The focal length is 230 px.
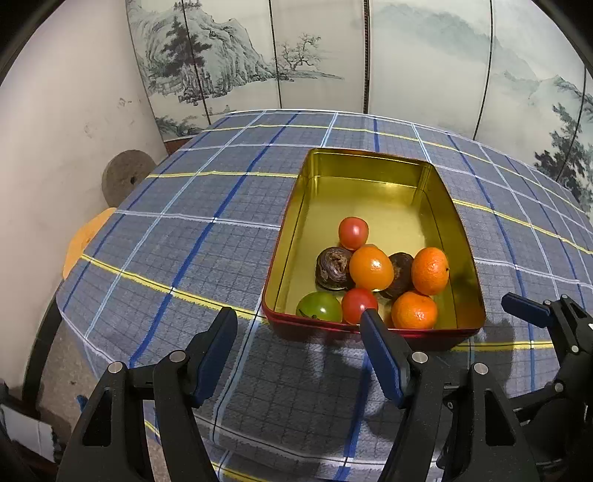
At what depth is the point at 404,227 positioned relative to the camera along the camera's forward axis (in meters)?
0.251

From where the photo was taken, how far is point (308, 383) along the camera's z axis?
0.513 ft

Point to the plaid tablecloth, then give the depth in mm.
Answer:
(193,237), 265 mm

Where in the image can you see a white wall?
(63, 122)

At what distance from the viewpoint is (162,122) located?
124.4cm

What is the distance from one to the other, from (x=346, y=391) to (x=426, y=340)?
0.072m

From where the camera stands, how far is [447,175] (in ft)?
1.059

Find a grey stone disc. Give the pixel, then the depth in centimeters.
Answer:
(124,182), 113.9 centimeters

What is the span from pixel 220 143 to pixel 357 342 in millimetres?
470

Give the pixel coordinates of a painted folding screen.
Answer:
(426,67)

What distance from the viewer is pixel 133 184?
47.64 inches

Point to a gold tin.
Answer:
(287, 237)

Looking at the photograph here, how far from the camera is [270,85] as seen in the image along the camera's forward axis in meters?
0.947

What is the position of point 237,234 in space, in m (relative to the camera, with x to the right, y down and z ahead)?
(-0.071, -0.019, 0.263)

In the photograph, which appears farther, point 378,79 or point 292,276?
point 378,79

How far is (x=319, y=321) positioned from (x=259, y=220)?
0.550 ft

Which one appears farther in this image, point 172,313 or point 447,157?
point 447,157

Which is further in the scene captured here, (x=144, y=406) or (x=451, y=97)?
(x=451, y=97)

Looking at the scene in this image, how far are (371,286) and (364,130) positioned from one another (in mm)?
407

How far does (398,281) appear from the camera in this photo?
180 millimetres

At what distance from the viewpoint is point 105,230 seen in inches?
11.71

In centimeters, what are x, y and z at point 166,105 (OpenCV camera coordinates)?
(-88.4, -98.6, 112.1)
